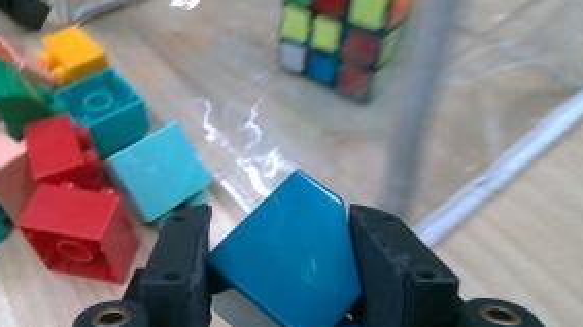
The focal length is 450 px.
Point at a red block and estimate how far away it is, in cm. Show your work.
Location: (75, 221)
Opposite edges: (21, 219), (137, 240)
Apparent span = sqrt((137 - 21)**2 + (240 - 219)**2) = 118 px
Actual span ~ 4.1 cm
Depth = focal length * actual span / apparent span = 450 * 4.1 / 118 = 15.6 cm
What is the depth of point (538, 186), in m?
0.20
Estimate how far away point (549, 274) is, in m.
0.17
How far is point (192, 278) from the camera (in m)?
0.07
